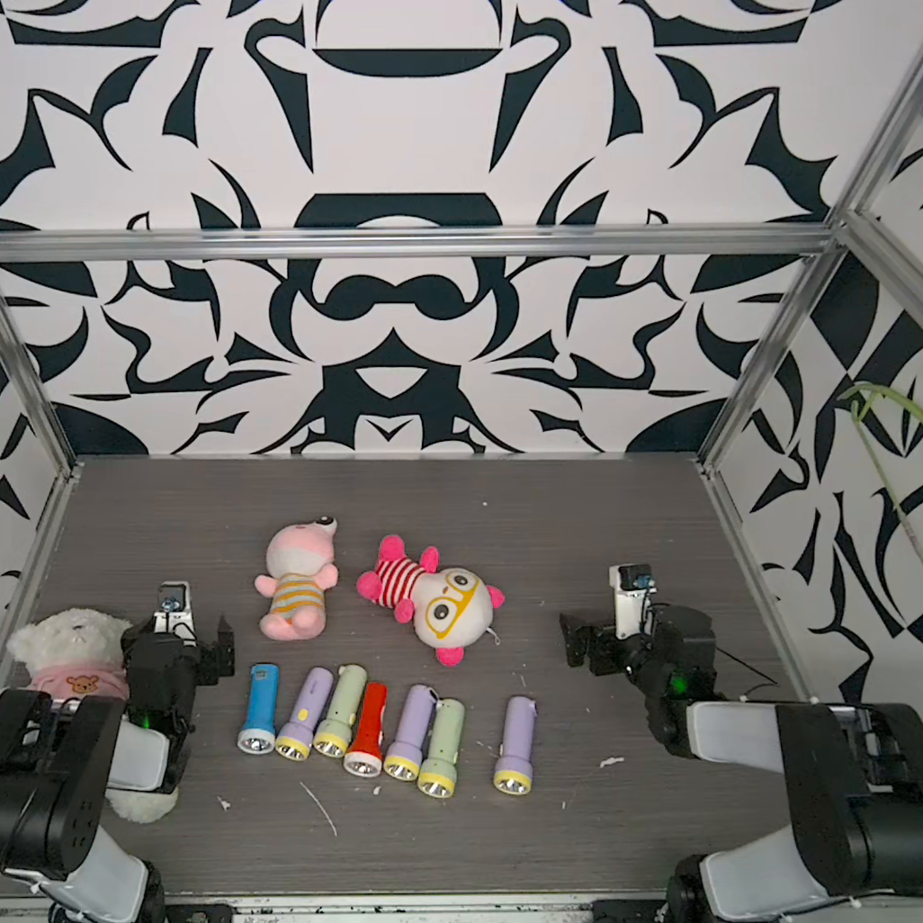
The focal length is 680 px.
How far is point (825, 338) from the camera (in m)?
0.99
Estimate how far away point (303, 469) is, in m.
1.25
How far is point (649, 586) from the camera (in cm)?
81.2
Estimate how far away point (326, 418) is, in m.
1.21
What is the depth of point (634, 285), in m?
1.02
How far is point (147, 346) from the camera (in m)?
1.09
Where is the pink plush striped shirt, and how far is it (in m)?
(303, 565), 0.995 m
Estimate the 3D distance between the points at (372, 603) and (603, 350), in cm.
55.8
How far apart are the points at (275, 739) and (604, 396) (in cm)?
78.9
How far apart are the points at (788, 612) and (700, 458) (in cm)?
32.6
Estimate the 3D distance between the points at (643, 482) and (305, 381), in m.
0.63
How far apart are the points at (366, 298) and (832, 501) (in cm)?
72.8
